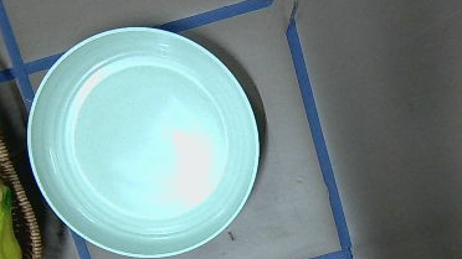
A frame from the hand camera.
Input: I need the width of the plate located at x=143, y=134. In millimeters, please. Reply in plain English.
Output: Just about 196 millimetres.
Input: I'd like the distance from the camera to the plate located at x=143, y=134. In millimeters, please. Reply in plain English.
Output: Estimated at 507 millimetres.
